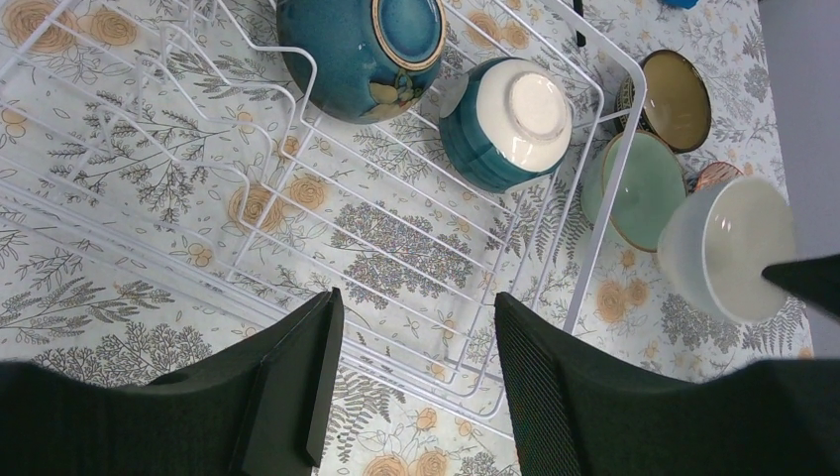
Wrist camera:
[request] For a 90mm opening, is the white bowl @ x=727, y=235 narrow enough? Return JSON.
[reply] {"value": false}
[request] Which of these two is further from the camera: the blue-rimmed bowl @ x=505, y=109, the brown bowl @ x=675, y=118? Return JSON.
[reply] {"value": "brown bowl"}
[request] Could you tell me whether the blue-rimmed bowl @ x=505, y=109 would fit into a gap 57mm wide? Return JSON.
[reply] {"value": false}
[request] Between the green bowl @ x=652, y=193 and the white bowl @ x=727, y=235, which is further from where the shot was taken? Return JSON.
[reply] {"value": "green bowl"}
